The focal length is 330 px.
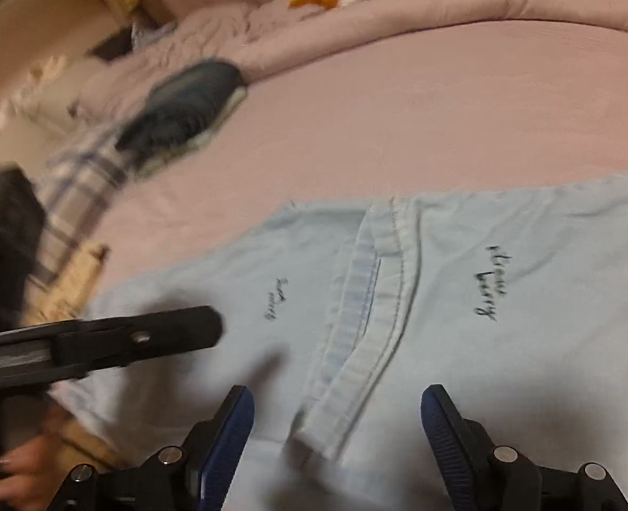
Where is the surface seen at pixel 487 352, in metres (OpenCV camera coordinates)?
(0.079, 0.042, 0.130)

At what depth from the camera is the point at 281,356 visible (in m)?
0.18

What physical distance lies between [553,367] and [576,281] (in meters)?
0.05

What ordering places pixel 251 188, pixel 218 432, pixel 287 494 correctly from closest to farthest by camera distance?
1. pixel 218 432
2. pixel 287 494
3. pixel 251 188

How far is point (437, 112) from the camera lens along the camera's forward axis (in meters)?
0.27

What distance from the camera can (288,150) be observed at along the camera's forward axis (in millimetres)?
347

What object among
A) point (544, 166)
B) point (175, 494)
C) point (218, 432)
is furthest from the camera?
point (544, 166)

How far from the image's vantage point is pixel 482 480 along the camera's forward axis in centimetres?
5.6

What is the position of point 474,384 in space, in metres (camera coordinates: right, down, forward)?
(0.071, 0.055, 0.124)

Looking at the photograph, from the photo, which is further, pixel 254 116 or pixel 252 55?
pixel 252 55

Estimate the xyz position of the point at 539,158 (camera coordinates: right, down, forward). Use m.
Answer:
(0.156, -0.076, 0.187)

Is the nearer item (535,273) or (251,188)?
(535,273)

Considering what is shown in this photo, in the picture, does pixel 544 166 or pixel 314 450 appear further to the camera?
pixel 544 166

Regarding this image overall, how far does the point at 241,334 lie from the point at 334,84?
37.0cm

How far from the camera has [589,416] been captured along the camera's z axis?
88mm

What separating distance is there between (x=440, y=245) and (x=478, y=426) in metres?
0.12

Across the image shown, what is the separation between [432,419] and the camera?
91 millimetres

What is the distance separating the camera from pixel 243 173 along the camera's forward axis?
0.37 m

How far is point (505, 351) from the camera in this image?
0.13 metres

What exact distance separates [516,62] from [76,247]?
796 millimetres

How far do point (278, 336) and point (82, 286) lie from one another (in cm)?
39.9

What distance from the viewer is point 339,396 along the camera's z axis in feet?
0.50

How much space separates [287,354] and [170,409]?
10.2 cm
